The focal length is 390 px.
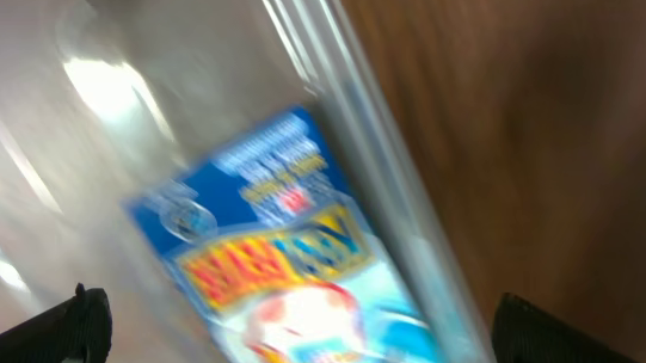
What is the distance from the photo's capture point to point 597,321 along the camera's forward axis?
0.27 m

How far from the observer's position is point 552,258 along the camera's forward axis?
0.837 ft

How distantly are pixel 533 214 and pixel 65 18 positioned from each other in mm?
289

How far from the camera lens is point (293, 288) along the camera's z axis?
198mm

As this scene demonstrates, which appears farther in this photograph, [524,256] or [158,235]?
[524,256]

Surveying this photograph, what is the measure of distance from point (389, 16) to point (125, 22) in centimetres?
13.9

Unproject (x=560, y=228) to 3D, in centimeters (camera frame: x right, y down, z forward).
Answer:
(14.9, 3.0, 25.1)

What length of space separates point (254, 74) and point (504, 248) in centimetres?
18.6

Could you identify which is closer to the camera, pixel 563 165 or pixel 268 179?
pixel 268 179

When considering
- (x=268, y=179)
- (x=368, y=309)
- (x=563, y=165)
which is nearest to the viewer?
(x=268, y=179)

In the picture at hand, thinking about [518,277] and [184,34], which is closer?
[184,34]

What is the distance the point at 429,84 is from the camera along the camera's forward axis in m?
0.22

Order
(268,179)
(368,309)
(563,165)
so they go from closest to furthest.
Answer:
(268,179), (368,309), (563,165)

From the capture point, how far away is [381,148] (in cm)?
22.6

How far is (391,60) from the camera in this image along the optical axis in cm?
21.6

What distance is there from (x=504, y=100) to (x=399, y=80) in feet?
0.21

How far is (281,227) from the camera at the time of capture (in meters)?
0.19

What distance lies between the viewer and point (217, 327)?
200 mm

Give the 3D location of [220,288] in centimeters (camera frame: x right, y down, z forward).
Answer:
(-5.3, 5.5, 19.5)

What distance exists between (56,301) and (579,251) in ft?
1.08

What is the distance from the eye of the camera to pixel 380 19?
0.21 meters

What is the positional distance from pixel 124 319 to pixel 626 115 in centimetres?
32.8

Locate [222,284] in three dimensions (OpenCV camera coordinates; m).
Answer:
(-0.051, 0.053, 0.195)
